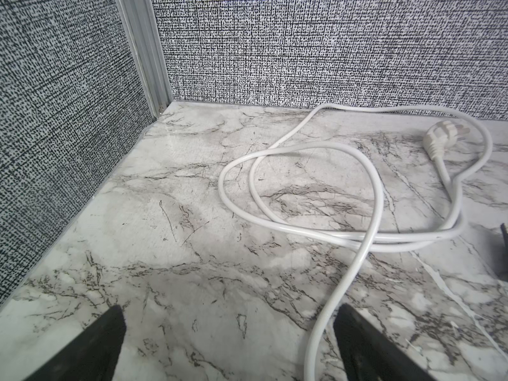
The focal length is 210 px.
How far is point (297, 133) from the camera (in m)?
0.326
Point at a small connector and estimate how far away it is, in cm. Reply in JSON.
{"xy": [446, 132], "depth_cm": 27.1}
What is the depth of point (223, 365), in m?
0.148
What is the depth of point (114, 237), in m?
0.220
